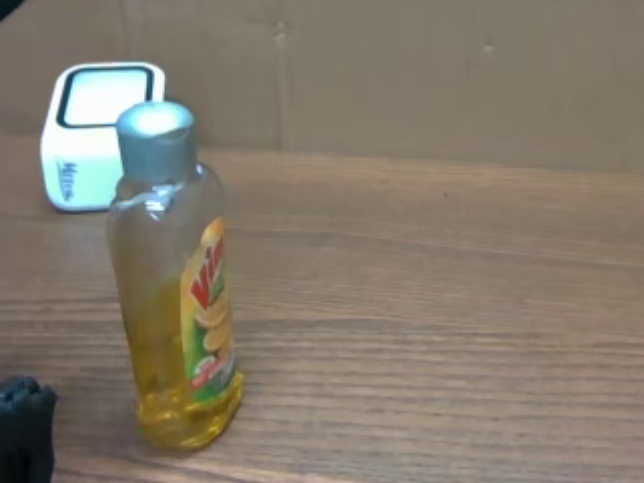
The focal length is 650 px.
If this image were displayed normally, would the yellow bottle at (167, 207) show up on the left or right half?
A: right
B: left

B

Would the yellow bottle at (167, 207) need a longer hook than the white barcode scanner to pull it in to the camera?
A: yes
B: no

B

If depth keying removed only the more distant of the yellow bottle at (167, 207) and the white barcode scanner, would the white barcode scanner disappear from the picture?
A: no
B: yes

B

